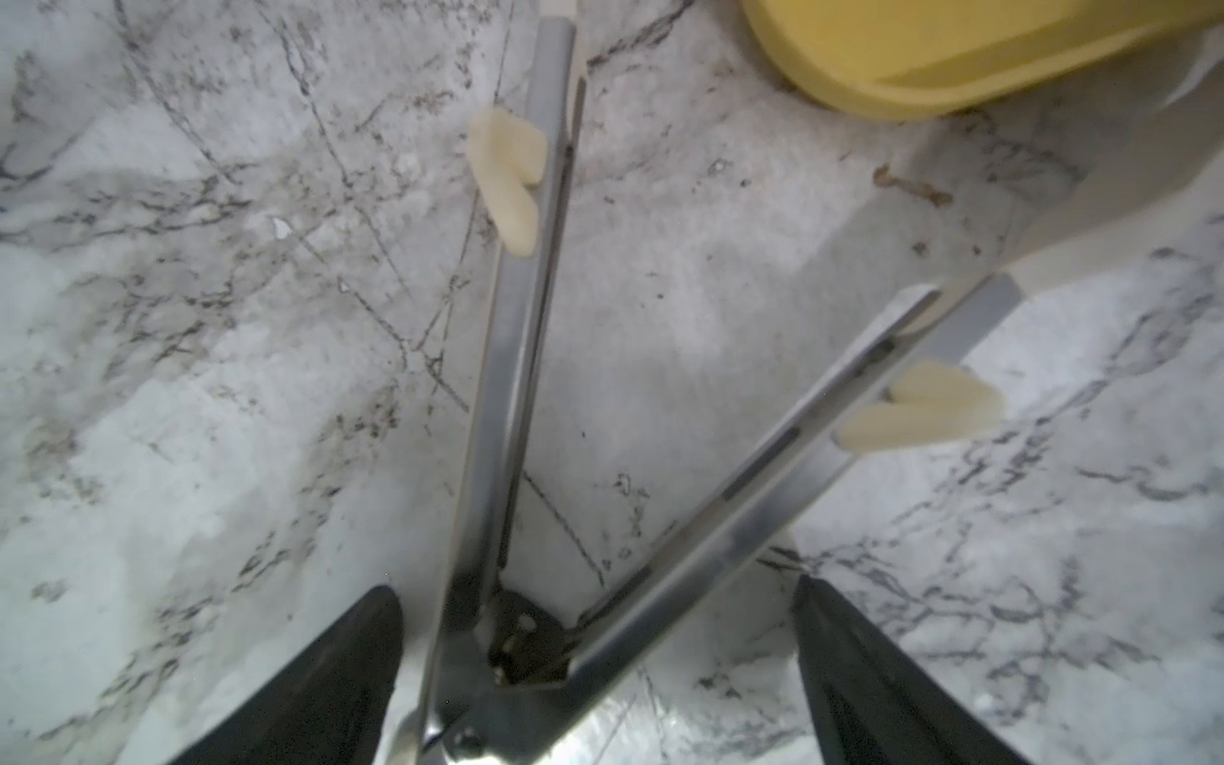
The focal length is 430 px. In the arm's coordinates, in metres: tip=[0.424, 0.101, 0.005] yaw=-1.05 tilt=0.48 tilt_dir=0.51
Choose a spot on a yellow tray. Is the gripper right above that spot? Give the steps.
Yellow tray: at (894, 59)
Where the gripper would land: (599, 615)
Error right in the image ≈ 0.061 m
Error up in the image ≈ 0.112 m
Image right, in the arm's axes = (cos(yaw), sin(yaw)) = (cos(-1.05), sin(-1.05)) = (0.498, -0.867)
Image up, in the arm's axes = (-sin(yaw), cos(yaw)) = (0.867, 0.498)
Move = error right · image right + error up · image up = 0.061 · (0.498, -0.867) + 0.112 · (0.867, 0.498) = (0.127, 0.003) m
New position = tip + move = (0.424, 0.101) + (0.127, 0.003) = (0.551, 0.104) m
Distance to move = √(0.127² + 0.003²) = 0.127 m
Lined up (within 0.02 m)? 0.127 ≥ 0.02, so no
